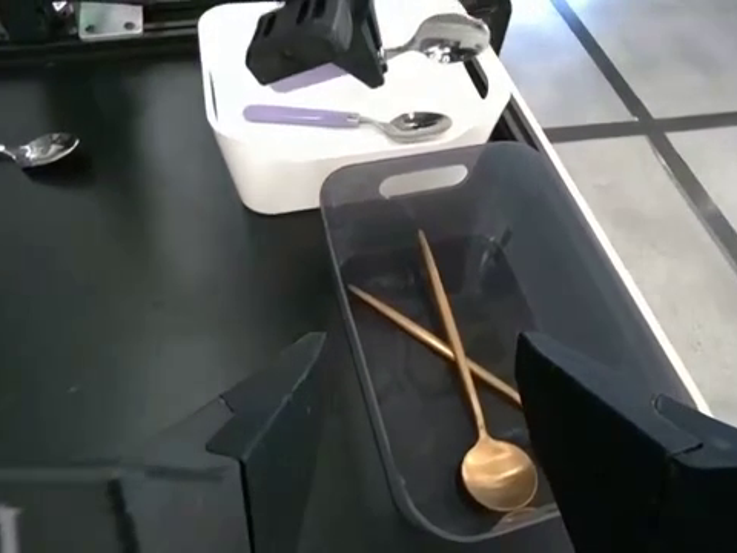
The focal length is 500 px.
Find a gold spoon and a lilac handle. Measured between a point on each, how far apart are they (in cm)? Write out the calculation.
Gold spoon: at (498, 463), depth ~ 26.7 cm
Lilac handle: at (258, 114), depth ~ 40.5 cm
Offset in the image plane ~ 28.3 cm
Depth offset = 40.5 - 26.7 = 13.8 cm
Total distance = sqrt(offset in the image plane**2 + depth offset**2) = sqrt(28.3**2 + 13.8**2) = 31.5 cm
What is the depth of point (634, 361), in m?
0.258
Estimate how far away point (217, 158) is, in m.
0.391
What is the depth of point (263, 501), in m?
0.063
